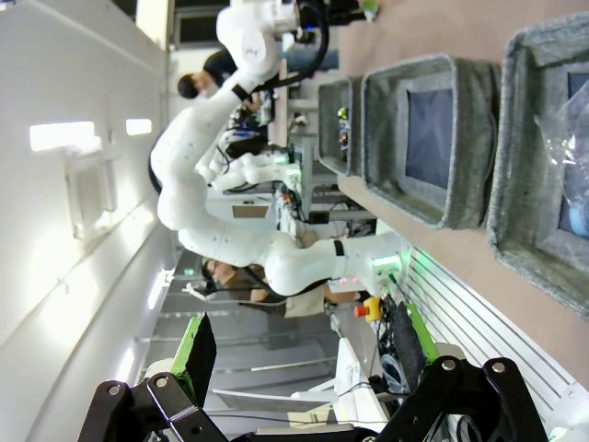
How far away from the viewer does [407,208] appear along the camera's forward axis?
1.609ft

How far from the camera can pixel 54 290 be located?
1931 millimetres

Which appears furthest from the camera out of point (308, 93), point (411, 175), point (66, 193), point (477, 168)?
point (308, 93)

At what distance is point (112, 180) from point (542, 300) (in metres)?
3.621

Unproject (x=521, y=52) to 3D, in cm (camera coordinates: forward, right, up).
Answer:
(23.7, 21.9, 17.0)

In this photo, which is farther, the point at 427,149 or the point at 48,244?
the point at 48,244

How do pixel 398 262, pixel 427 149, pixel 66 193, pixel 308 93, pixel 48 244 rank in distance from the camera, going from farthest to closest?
pixel 308 93 → pixel 66 193 → pixel 48 244 → pixel 398 262 → pixel 427 149

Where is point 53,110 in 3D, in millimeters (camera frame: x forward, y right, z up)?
(2008, -1839, 913)

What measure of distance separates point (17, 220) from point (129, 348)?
2078 mm

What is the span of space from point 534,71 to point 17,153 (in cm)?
242.8

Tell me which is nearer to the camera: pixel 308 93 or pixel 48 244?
pixel 48 244

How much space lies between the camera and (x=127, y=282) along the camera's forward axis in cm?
345.5

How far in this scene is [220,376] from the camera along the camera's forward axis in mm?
3719

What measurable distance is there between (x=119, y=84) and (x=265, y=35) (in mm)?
3612

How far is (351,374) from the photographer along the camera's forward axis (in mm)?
1081

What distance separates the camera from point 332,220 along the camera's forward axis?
230.3 centimetres

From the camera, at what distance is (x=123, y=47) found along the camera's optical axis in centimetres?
335.7

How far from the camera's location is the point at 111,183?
3.121 meters

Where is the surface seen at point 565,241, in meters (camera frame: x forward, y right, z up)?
(0.253, 0.268, -0.012)

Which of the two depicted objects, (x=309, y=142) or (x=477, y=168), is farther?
(x=309, y=142)

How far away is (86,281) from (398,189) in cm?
271.3

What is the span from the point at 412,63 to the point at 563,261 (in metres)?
0.318

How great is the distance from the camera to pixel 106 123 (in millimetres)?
3047
